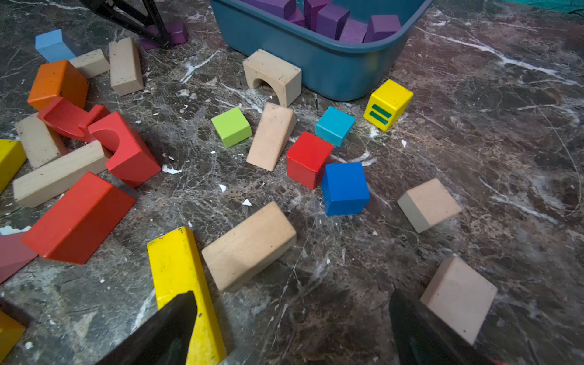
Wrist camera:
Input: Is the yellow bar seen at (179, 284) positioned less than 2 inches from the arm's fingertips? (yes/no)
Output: No
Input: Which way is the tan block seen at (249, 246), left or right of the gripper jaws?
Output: Left
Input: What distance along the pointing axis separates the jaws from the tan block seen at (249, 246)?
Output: 0.044 metres
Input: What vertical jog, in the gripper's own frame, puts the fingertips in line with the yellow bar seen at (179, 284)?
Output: Down 0.032 metres
